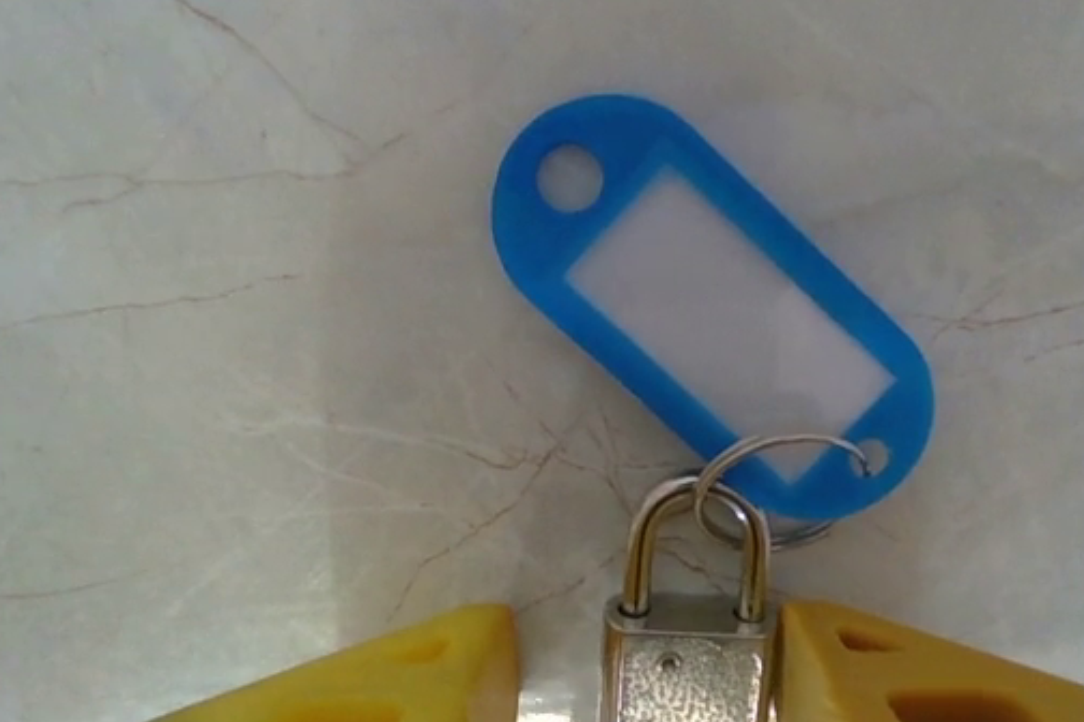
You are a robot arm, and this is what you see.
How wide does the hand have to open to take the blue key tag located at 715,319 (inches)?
around 0.9in

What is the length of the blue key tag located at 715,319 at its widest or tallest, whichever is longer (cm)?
around 5.1cm

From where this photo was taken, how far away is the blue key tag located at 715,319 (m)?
around 0.084m

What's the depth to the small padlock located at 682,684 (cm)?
around 9.4cm

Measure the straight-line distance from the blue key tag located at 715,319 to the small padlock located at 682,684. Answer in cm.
around 4.2cm

